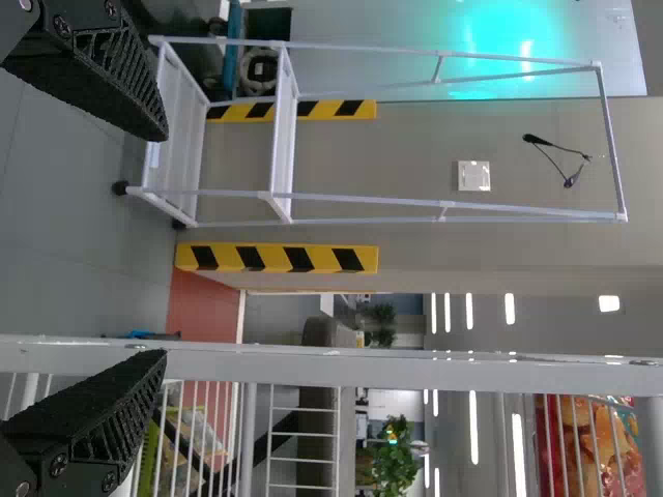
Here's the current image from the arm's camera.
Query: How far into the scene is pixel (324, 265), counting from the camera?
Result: 1058 mm.
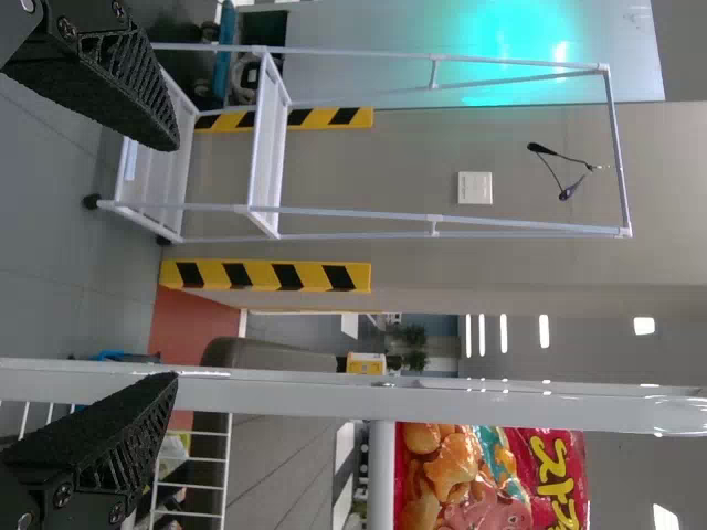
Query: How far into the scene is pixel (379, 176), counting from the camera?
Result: 1670 mm.
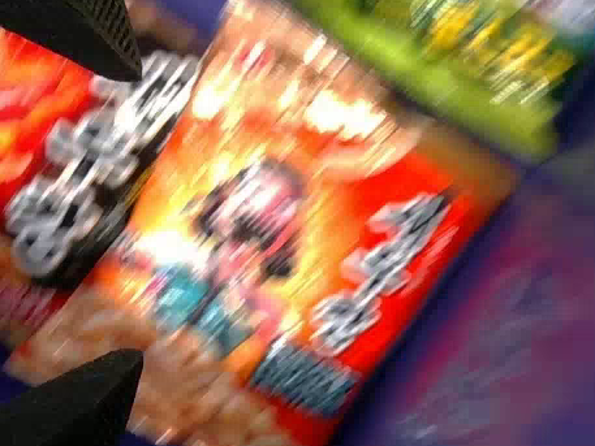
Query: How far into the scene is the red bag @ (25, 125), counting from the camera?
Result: 271 mm.
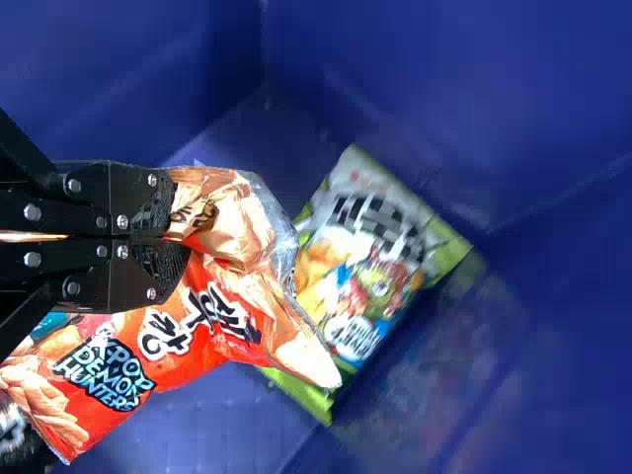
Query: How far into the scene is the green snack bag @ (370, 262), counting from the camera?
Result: 292 mm.
